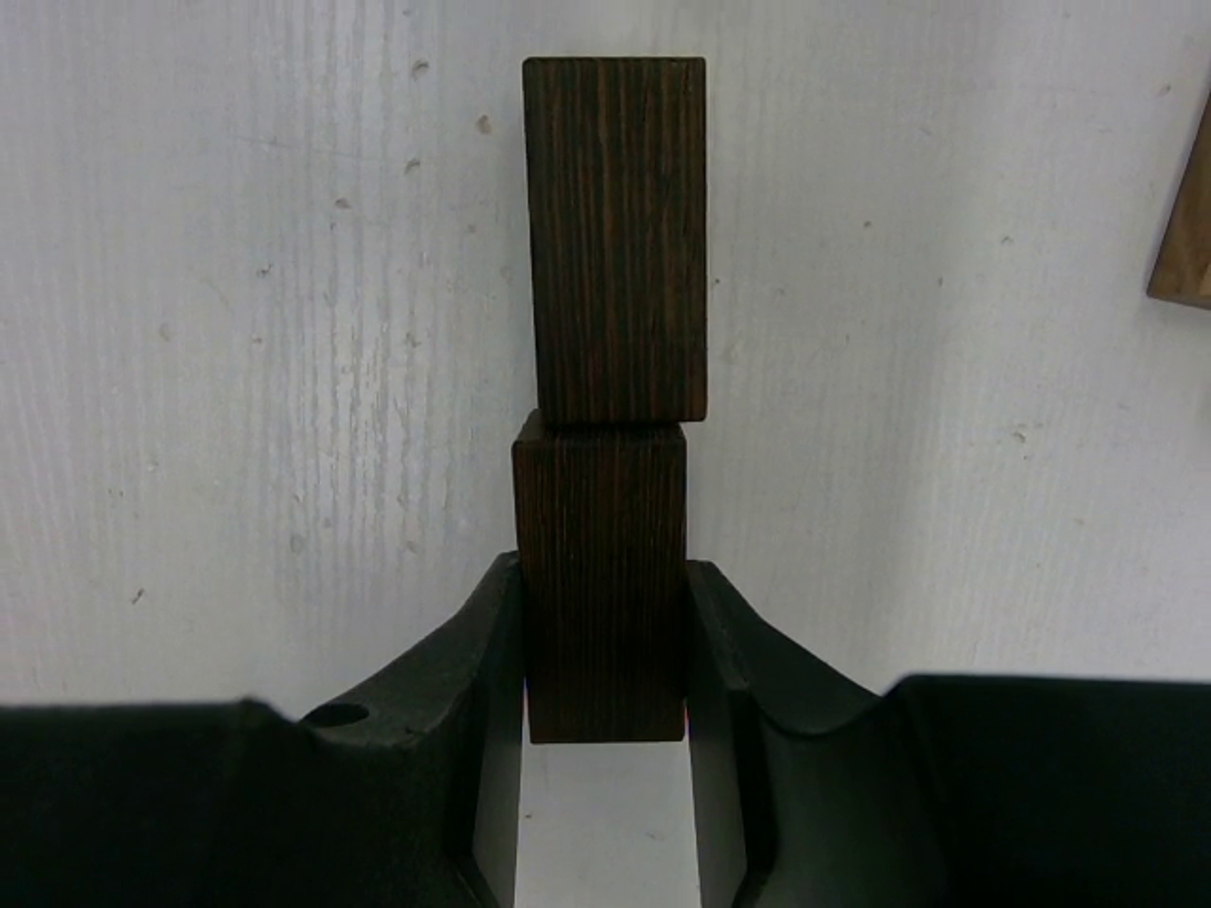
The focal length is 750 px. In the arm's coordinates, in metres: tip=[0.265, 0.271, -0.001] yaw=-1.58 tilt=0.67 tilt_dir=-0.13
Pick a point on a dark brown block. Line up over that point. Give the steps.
Dark brown block: pixel (615, 127)
Spot straight below the gripper: (613, 555)
Offset right in the picture ~ -0.002 m
Offset up in the picture ~ 0.076 m
Picture right, in the arm's axes = (cos(yaw), sin(yaw)) = (cos(-1.58), sin(-1.58)) = (-0.009, -1.000)
Picture up, in the arm's axes = (-sin(yaw), cos(yaw)) = (1.000, -0.009)
Move = offset right * picture right + offset up * picture up = -0.002 * (-0.009, -1.000) + 0.076 * (1.000, -0.009) = (0.076, 0.001) m
New position = tip + move = (0.265, 0.271) + (0.076, 0.001) = (0.341, 0.272) m
Length of the move = sqrt(0.076**2 + 0.001**2) = 0.076 m
Lined up to begin with (within 0.02 m)? 0.076 >= 0.02, so no
